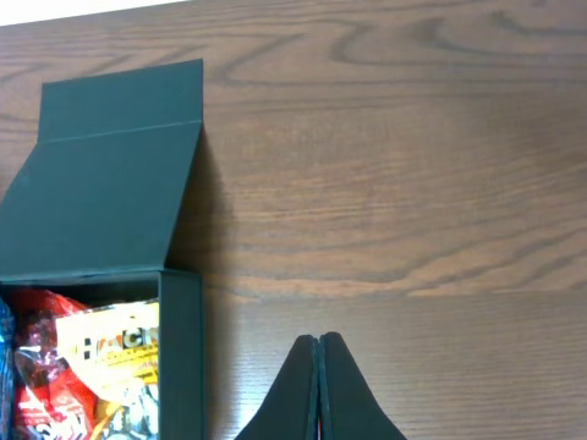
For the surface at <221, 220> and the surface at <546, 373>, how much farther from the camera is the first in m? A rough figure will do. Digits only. 0.08
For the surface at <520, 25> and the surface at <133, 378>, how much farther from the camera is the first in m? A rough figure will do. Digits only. 0.05
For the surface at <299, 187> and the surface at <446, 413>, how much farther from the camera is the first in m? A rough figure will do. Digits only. 0.07
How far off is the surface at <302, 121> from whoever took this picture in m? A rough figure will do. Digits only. 0.42
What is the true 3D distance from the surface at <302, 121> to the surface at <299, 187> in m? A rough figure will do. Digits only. 0.07
